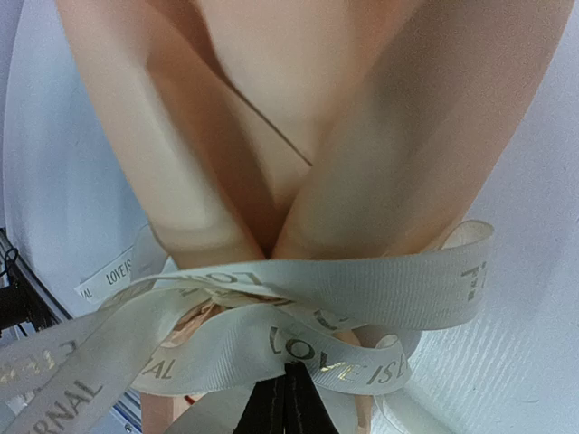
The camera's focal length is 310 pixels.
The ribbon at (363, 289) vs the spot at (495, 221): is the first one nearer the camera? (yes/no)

yes

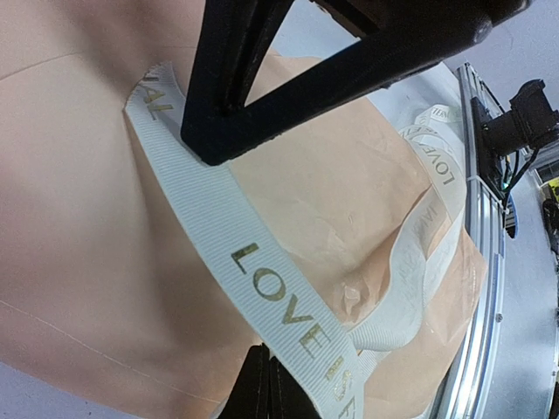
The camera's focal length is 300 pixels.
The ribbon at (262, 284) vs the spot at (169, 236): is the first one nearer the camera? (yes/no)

yes

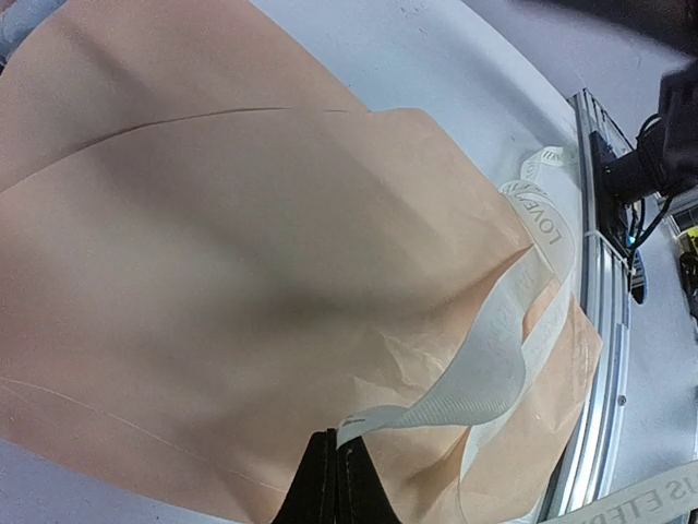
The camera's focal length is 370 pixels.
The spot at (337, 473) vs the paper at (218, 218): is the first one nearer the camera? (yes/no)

yes

